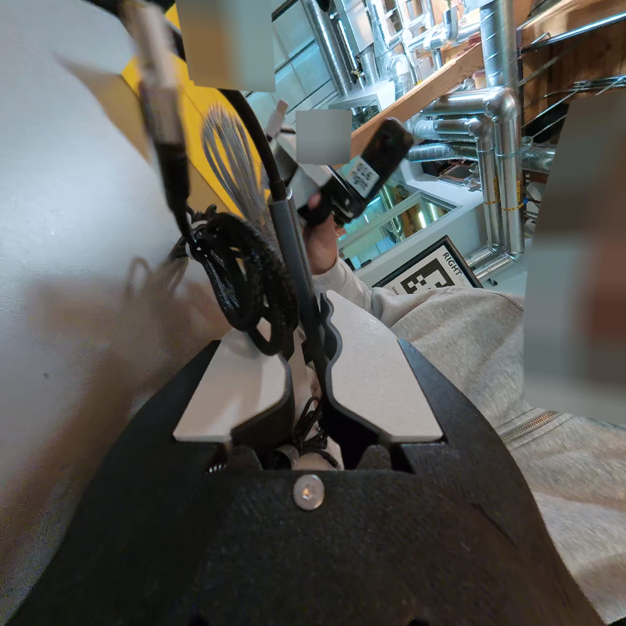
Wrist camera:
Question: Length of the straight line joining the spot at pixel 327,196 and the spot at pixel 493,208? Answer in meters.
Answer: 3.21

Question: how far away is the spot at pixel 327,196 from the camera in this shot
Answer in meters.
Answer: 0.27

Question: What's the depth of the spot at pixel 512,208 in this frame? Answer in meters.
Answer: 2.49

